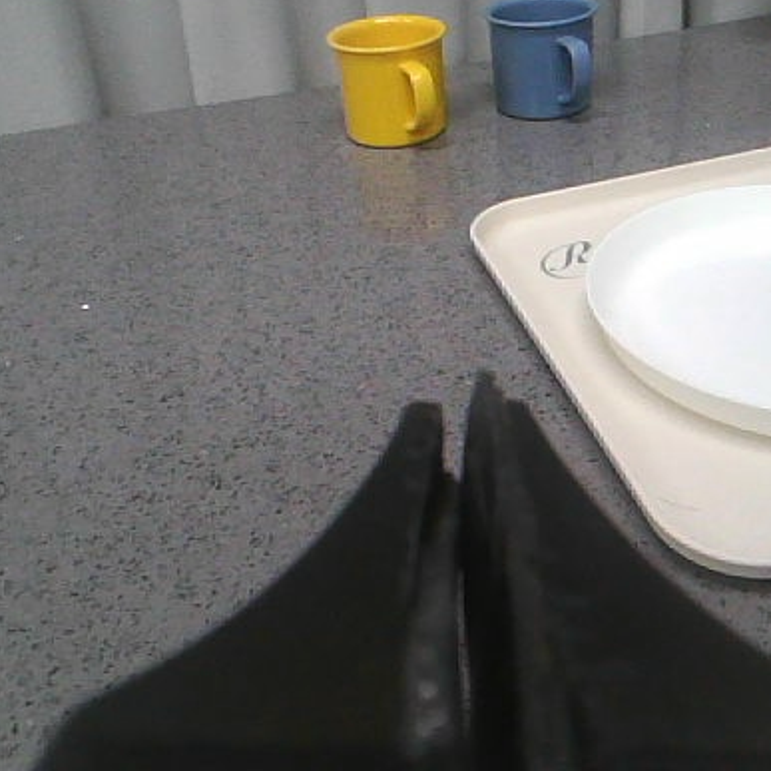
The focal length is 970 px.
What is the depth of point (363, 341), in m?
0.431
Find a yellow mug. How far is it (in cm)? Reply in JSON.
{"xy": [393, 52], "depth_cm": 59.8}
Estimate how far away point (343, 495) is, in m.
0.345
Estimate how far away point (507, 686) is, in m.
0.079
